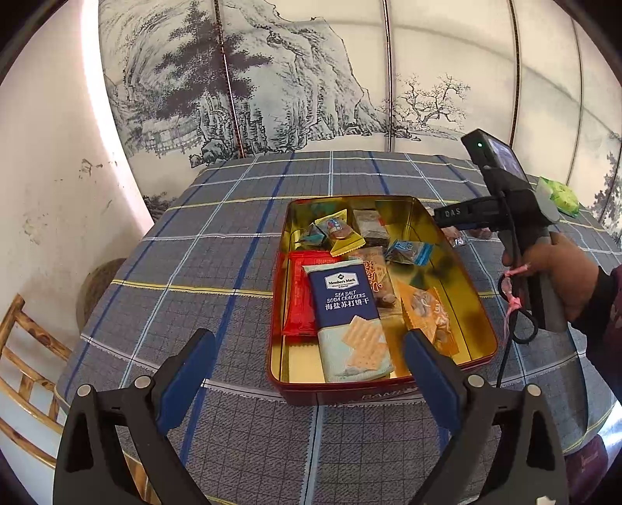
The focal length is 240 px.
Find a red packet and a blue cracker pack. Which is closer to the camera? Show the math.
Red packet: at (301, 318), depth ≈ 21.7 cm
Blue cracker pack: at (350, 335), depth ≈ 18.8 cm
Comparison: 18.8 < 21.7
Closer to the camera: blue cracker pack
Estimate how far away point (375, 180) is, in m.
0.453
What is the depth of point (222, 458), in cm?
13.4
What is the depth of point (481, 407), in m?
0.050
